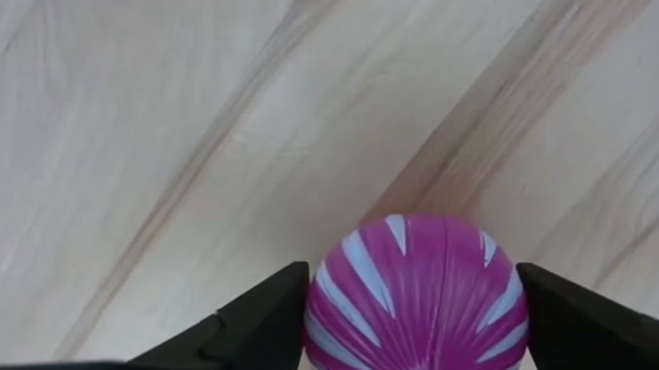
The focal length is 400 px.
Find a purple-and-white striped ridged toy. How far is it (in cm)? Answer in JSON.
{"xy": [416, 317], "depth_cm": 8.2}
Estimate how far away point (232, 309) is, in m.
0.077
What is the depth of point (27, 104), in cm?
10.0
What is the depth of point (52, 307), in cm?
11.7
